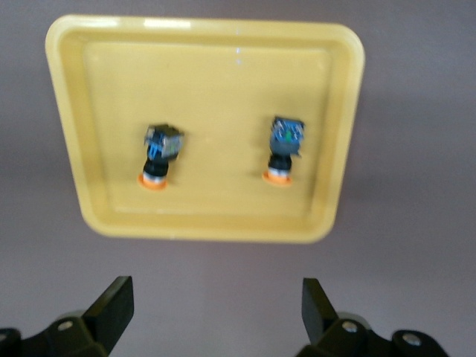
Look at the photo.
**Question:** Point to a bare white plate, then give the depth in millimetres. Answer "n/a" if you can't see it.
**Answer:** n/a

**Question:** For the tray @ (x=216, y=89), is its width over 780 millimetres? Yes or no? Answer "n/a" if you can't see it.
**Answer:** No.

